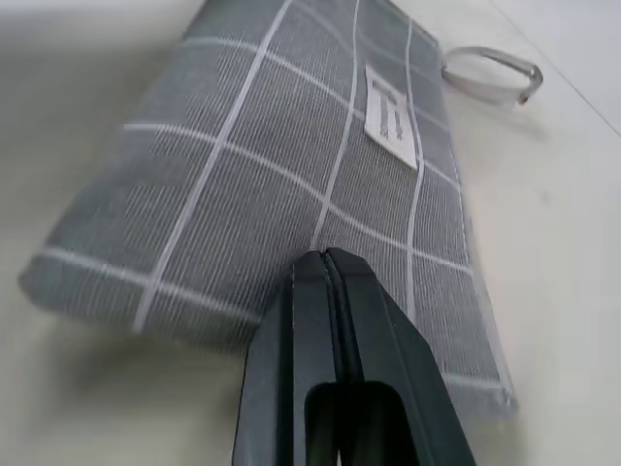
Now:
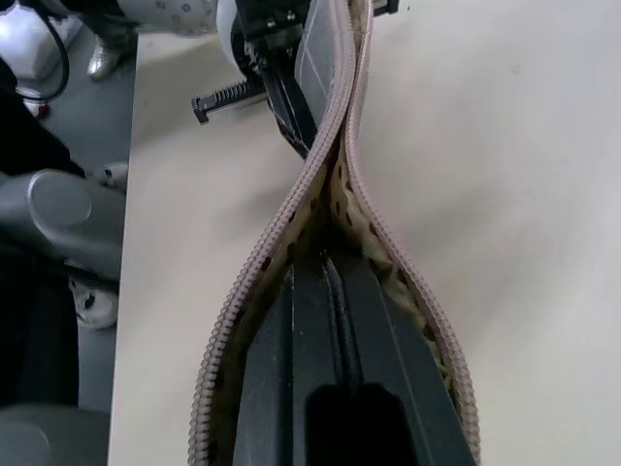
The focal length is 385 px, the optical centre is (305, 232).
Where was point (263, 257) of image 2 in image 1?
moved
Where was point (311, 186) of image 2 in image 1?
moved
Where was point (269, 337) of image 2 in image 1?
on the gripper
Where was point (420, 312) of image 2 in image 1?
on the gripper
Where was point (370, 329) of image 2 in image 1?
on the gripper
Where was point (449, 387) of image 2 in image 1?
on the gripper
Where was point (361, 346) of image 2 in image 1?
on the gripper
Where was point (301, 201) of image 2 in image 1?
moved
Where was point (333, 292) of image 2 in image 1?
on the gripper
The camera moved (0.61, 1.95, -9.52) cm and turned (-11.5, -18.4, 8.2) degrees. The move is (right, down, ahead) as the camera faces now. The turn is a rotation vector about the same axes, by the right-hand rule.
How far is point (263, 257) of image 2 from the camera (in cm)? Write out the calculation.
Match in image 1: it moved, so can't triangulate
Depth ≈ 7.9 cm
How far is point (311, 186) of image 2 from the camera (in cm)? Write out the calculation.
Match in image 1: it moved, so can't triangulate
Depth ≈ 8.7 cm
